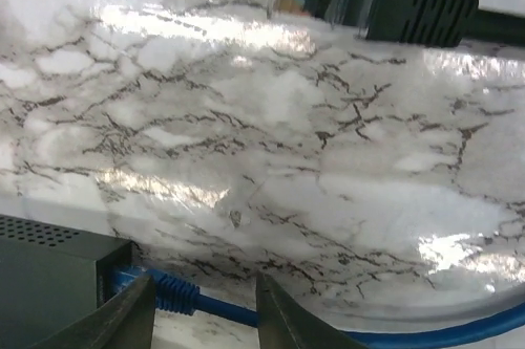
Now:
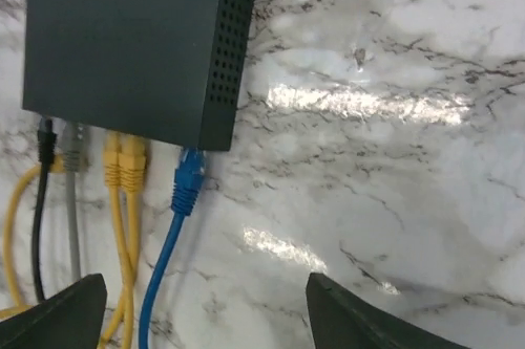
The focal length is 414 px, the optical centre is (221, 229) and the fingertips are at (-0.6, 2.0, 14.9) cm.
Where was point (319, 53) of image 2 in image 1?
[191, 207]
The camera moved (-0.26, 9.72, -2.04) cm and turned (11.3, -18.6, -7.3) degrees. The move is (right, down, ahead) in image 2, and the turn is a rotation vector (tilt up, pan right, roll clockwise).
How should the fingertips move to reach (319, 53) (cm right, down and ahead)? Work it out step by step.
Match in image 1: (191, 207)
Lens distortion: small
With the camera's turn undone = (191, 207) rotated by (-11.3, 18.6, 7.3) degrees = (326, 295)
Parallax in y = 295 - 53 = 242 px
Pixels from centre = 295 - 229 = 66 px
Depth = (focal length * move down - pixels from centre * move ahead) / parallax = (414 * 9.72 - 66 * (-2.04)) / 242 = (4024.08 - (-134.64)) / 242 = 4158.72 / 242 = 17.2 cm
Right of the camera = (x - centre x) * depth / focal length = (319 - 221) * 17.2 / 414 = 4.1 cm
Down from the camera = (y - centre y) * depth / focal length = (53 - 229) * 17.2 / 414 = -7.3 cm
Offset = (right, down, depth) - fingertips = (4.1, -7.3, 17.2) - (-0.6, 2.0, 14.9) = (4.7, -9.3, 2.3) cm
Is that point where the fingertips would close? no
